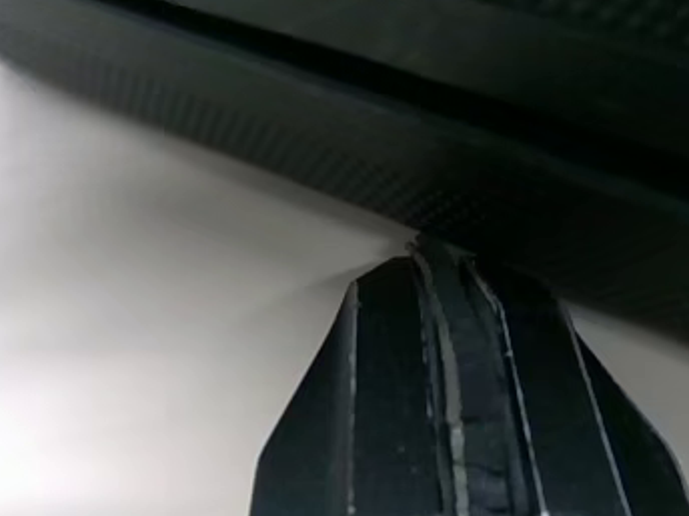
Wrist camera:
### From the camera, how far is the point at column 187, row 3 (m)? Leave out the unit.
0.079

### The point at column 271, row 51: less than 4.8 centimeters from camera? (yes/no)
no

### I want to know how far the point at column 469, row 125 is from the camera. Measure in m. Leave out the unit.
0.071

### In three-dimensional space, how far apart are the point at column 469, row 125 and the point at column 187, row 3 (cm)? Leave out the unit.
3.0

